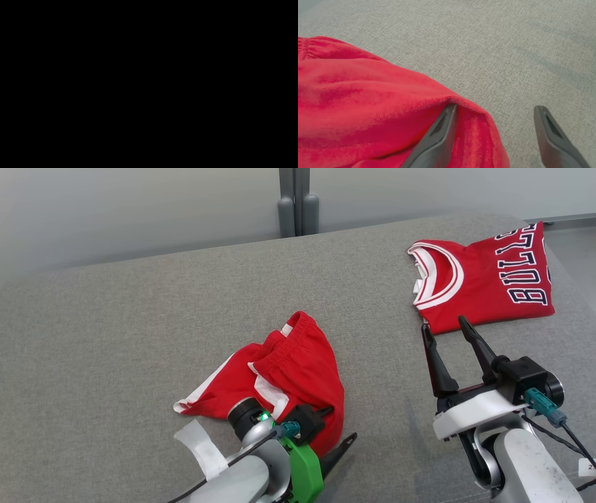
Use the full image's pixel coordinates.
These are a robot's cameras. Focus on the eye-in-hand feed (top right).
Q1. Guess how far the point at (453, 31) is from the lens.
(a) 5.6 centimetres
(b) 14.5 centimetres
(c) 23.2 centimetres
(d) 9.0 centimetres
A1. c

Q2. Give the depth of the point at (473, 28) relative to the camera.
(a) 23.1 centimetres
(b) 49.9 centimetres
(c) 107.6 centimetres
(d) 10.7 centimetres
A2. a

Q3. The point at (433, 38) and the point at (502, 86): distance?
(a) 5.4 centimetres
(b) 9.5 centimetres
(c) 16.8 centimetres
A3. b

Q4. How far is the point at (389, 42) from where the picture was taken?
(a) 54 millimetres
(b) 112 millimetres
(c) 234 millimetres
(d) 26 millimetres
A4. c

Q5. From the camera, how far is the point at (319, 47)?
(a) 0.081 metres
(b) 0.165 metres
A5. b

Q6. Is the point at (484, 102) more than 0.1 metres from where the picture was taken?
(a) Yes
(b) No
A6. a

